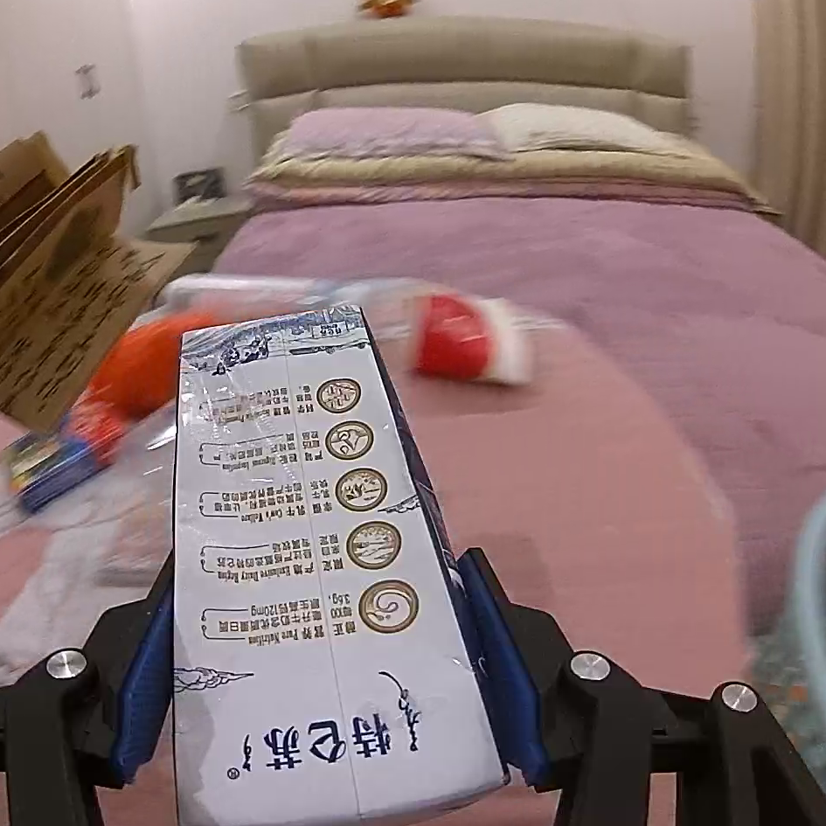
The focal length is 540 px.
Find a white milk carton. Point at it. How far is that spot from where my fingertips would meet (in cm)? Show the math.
Where the fingertips would meet: pixel (337, 579), depth ≈ 12.9 cm
White milk carton: pixel (329, 701), depth ≈ 8.1 cm
Ahead = object depth - fingertip depth = 8.1 - 12.9 = -4.8 cm
Right of the fingertips ≈ -0.2 cm
Down from the fingertips ≈ 0.8 cm
Distance = √(ahead² + right² + down²) = √((-4.8)² + (-0.2)² + 0.8²) = 4.9 cm
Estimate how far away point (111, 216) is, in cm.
14.7
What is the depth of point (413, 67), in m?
1.692
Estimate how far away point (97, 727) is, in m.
0.063
